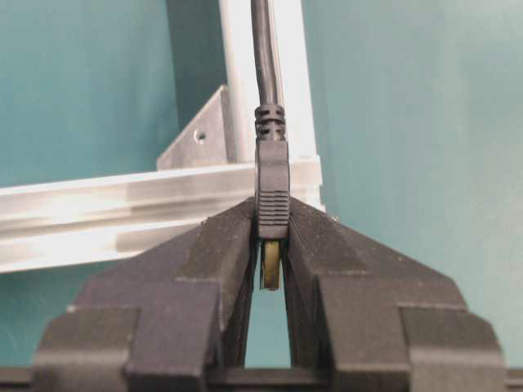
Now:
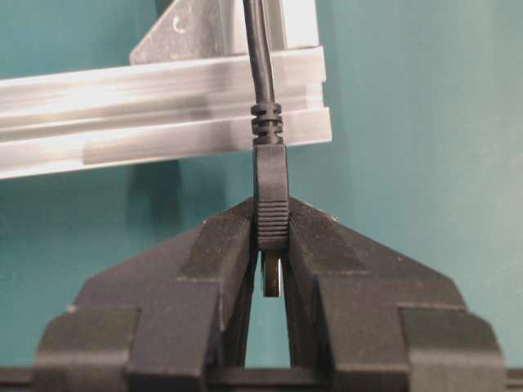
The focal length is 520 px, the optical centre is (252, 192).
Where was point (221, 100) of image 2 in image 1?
[232, 199]
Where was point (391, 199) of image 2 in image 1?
hidden
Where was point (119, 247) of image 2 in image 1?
hidden
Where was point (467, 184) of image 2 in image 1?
[447, 269]
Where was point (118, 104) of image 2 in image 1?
[146, 202]
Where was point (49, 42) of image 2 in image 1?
[85, 142]
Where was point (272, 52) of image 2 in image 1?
hidden
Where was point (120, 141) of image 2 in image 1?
[146, 234]
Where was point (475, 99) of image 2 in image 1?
[452, 195]
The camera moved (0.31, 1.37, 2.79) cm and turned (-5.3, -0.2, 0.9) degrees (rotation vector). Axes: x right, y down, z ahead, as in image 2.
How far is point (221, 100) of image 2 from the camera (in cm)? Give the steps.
In image 1: (232, 199)
Lens distortion: small
Without the rotation = (232, 199) rotated by (5.3, 0.2, -0.9) degrees = (233, 151)
Shift in y = 151 − 100 = 51 px
Pixels from centre = 151 − 192 = -41 px
Depth = (focal length × move down − pixels from centre × move ahead) ÷ shift = (520 × 1.37 − (-41) × 2.79) ÷ 51 = (712.4 − (-114.39)) ÷ 51 = 826.79 ÷ 51 = 16.2 cm
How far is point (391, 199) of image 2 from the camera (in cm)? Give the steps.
In image 1: hidden, so can't triangulate
Depth by eye ≈ 19.1 cm
